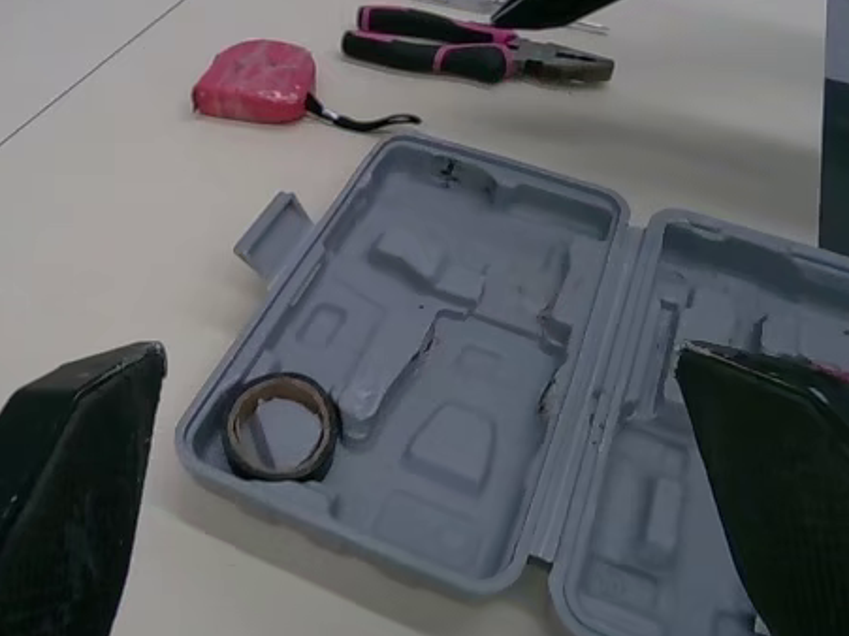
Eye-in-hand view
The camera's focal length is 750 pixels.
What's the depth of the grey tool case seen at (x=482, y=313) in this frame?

Maybe 30.1 cm.

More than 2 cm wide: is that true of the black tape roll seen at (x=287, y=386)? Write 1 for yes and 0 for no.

1

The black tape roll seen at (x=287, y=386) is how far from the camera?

26.5 cm from the camera.

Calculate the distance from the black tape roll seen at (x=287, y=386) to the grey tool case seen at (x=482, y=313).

I get 8.7 cm.

